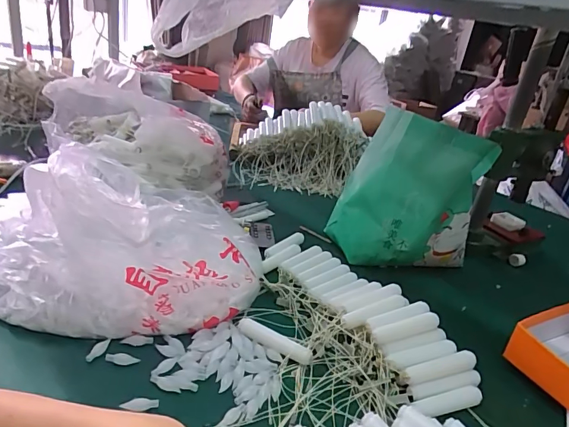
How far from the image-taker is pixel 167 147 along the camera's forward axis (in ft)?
2.420

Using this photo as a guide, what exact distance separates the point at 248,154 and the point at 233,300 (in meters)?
0.602

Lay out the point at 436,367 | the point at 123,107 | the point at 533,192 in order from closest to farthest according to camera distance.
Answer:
the point at 436,367
the point at 123,107
the point at 533,192

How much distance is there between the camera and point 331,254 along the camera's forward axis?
67.3 centimetres

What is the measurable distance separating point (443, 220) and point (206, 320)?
0.374 meters

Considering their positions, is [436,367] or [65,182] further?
[436,367]

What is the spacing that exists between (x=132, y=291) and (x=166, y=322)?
5.2cm

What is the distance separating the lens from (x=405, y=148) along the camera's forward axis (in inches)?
24.02

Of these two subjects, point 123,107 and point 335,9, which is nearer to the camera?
point 123,107

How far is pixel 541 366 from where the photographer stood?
0.447 meters

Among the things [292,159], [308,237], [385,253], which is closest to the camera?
[385,253]

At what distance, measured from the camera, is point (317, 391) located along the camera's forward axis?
16.85 inches

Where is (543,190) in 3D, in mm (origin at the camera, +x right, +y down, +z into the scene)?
(1200, -106, 1944)

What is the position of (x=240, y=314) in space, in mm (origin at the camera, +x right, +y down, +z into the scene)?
(-54, 125, 516)

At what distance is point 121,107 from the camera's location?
880 millimetres

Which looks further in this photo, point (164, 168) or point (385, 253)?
point (164, 168)

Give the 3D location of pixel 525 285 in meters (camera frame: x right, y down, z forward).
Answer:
(0.394, 0.117, 0.686)

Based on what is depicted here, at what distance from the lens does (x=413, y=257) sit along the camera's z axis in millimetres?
662

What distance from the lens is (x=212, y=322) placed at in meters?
0.487

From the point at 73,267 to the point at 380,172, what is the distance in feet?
1.457

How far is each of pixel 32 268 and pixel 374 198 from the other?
18.64 inches

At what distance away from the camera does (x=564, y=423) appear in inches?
17.01

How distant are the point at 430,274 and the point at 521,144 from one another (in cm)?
25.8
